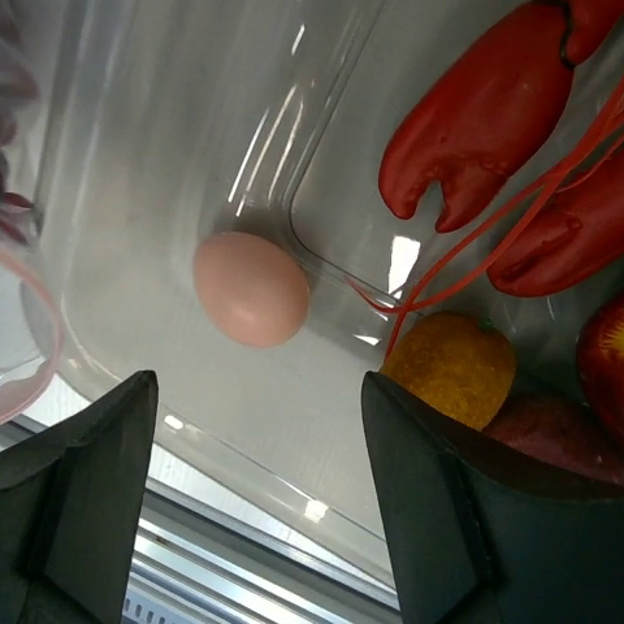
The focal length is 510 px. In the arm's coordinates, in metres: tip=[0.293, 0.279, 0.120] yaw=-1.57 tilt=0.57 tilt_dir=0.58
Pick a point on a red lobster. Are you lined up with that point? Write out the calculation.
Red lobster: at (508, 85)
Where the gripper would land: (337, 274)
Error right in the image ≈ 0.060 m
Error up in the image ≈ 0.081 m
Image right, in the arm's axes = (cos(yaw), sin(yaw)) = (cos(-1.57), sin(-1.57)) = (0.001, -1.000)
Image up, in the arm's axes = (-sin(yaw), cos(yaw)) = (1.000, 0.001)
Move = error right · image right + error up · image up = 0.060 · (0.001, -1.000) + 0.081 · (1.000, 0.001) = (0.081, -0.060) m
New position = tip + move = (0.293, 0.279) + (0.081, -0.060) = (0.374, 0.219) m
Length of the move = √(0.081² + (-0.060)²) = 0.101 m
Lined up (within 0.02 m)? 0.101 ≥ 0.02, so no
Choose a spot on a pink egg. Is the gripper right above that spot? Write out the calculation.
Pink egg: at (251, 286)
Where the gripper would land: (337, 274)
Error right in the image ≈ -0.029 m
Error up in the image ≈ 0.003 m
Image right, in the arm's axes = (cos(yaw), sin(yaw)) = (cos(-1.57), sin(-1.57)) = (0.001, -1.000)
Image up, in the arm's axes = (-sin(yaw), cos(yaw)) = (1.000, 0.001)
Move = error right · image right + error up · image up = -0.029 · (0.001, -1.000) + 0.003 · (1.000, 0.001) = (0.003, 0.029) m
New position = tip + move = (0.293, 0.279) + (0.003, 0.029) = (0.296, 0.308) m
Length of the move = √(0.003² + 0.029²) = 0.029 m
Lined up (within 0.02 m)? 0.029 ≥ 0.02, so no
